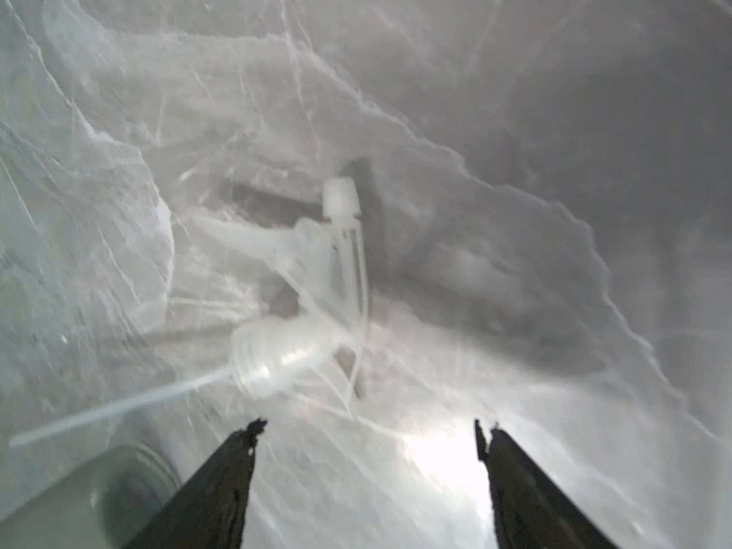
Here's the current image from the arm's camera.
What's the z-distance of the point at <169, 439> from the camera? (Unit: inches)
Its depth is about 7.3 in.
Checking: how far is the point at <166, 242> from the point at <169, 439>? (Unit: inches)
Around 4.1 in.
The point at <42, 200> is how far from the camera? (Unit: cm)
Approximately 20.0 cm.
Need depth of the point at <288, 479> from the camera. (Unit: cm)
Looks like 16.4 cm.
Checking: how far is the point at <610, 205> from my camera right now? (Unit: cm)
Estimated at 11.4 cm.
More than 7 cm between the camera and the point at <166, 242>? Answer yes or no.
yes
